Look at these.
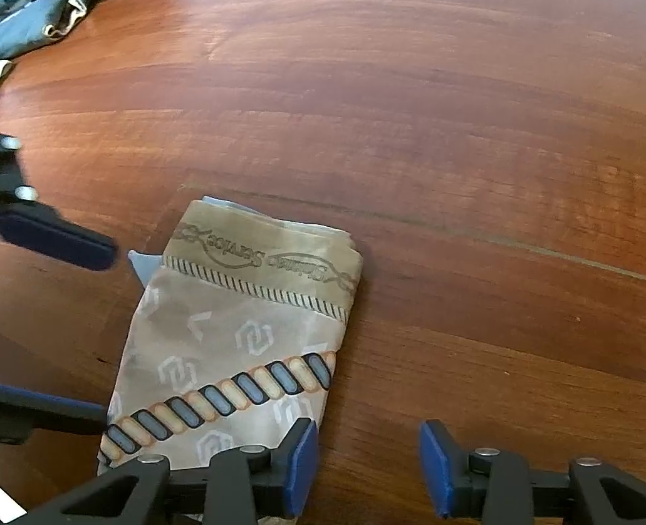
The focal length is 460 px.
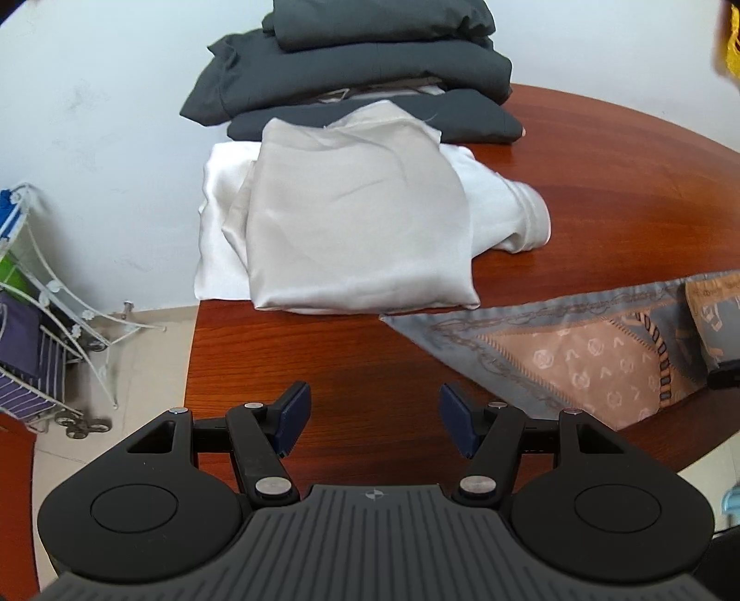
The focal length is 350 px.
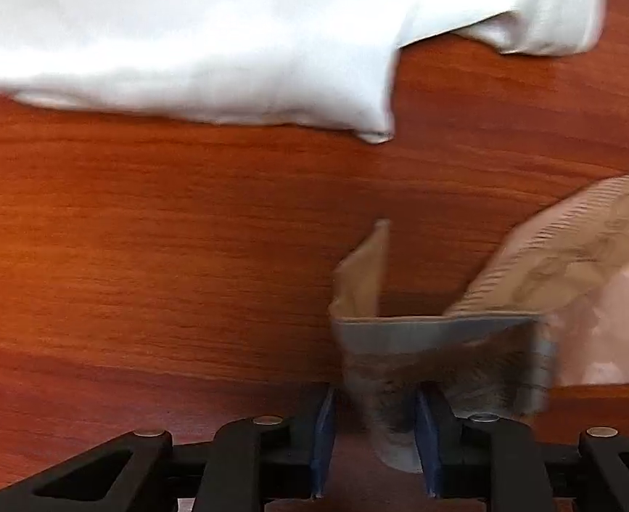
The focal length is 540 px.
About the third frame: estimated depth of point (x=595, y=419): 0.188 meters.
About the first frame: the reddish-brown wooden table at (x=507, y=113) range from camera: 0.270 meters.
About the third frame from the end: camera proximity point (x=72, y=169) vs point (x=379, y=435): Point (x=379, y=435).
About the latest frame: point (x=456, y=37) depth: 0.237 meters.
